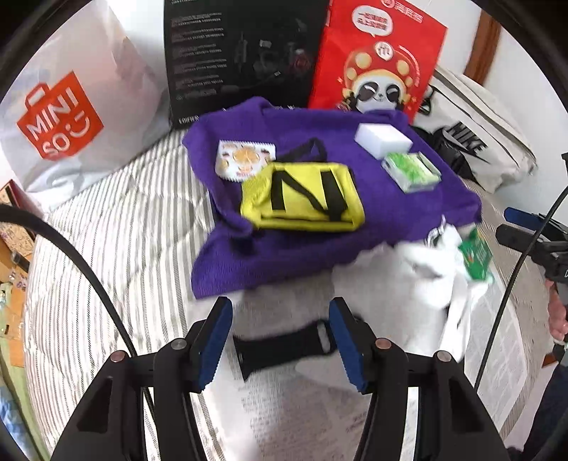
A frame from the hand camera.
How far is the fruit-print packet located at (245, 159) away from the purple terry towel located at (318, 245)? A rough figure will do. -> They're about 13 centimetres apart.
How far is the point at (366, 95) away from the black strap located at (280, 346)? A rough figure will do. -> They're about 37 centimetres apart.
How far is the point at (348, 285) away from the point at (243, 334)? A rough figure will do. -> They're about 9 centimetres apart.
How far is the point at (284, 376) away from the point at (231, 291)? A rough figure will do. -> They're about 7 centimetres apart.
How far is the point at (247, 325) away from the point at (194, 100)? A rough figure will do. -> They're about 29 centimetres apart.
